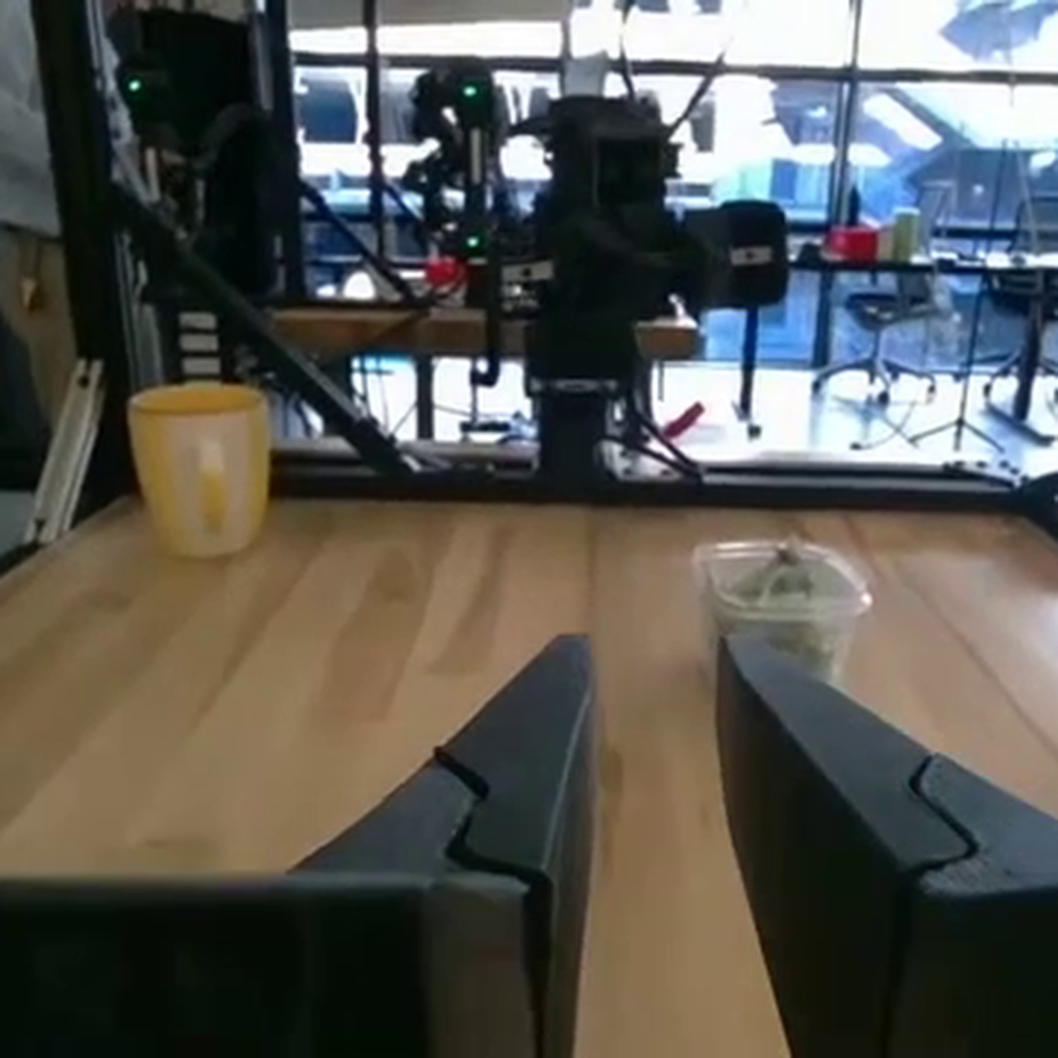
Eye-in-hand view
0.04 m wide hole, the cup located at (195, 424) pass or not no
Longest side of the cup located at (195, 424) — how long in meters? about 0.118 m
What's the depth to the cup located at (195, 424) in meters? about 0.593 m
